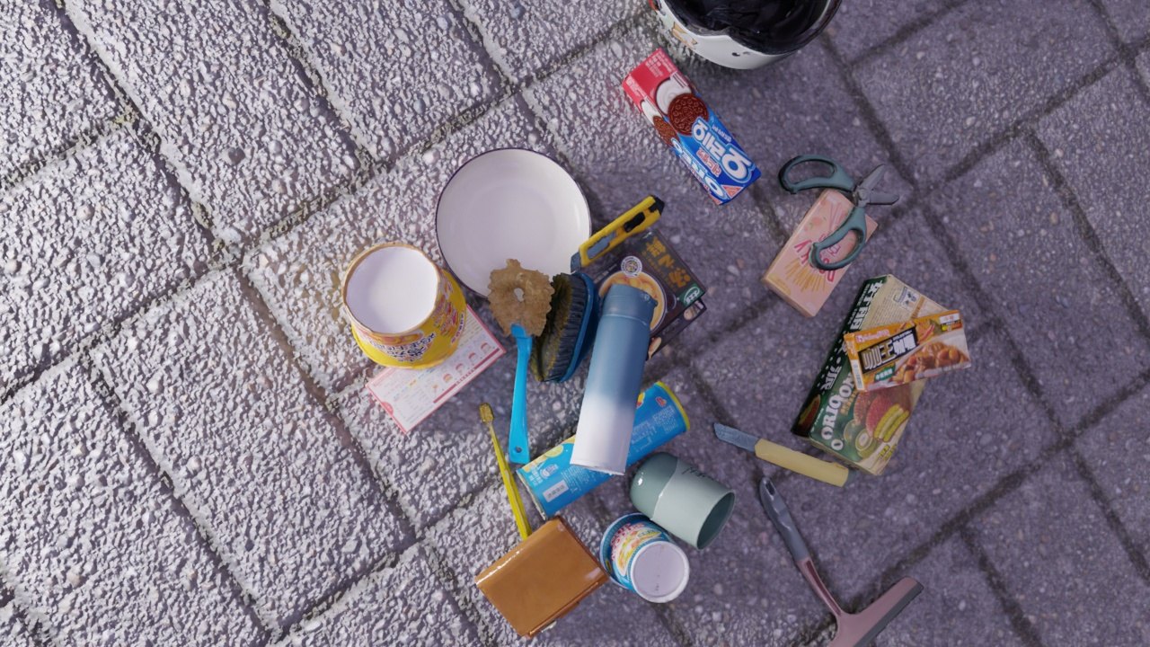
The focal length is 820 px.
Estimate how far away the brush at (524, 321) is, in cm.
98.1
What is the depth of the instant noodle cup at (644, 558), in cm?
99.2
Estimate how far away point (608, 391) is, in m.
0.923
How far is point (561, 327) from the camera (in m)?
0.973
